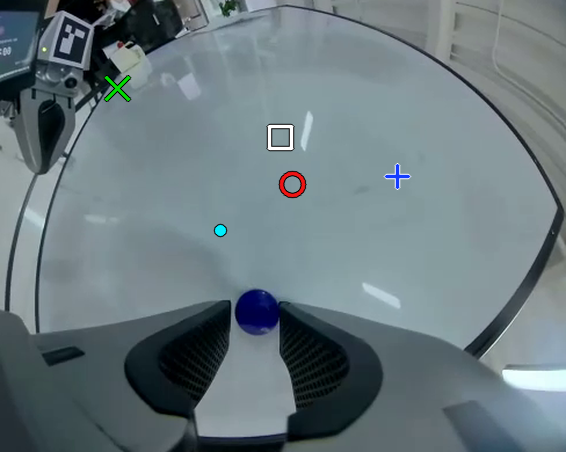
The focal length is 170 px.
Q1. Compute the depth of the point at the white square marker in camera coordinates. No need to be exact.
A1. Depth: 176 millimeters.

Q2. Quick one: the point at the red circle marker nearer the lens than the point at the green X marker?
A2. yes

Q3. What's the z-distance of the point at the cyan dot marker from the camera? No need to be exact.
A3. Estimated at 152 millimeters.

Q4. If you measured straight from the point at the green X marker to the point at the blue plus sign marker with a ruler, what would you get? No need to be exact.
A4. 805 millimeters or so.

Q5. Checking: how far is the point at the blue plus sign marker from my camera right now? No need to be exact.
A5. 158 millimeters.

